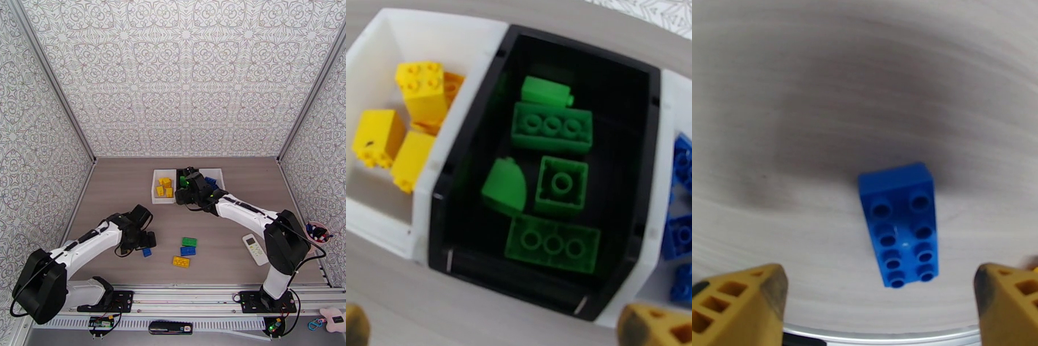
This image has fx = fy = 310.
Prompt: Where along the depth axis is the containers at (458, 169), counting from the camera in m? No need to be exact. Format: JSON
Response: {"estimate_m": 0.17}

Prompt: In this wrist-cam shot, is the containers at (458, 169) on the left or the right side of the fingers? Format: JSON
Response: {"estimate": "left"}

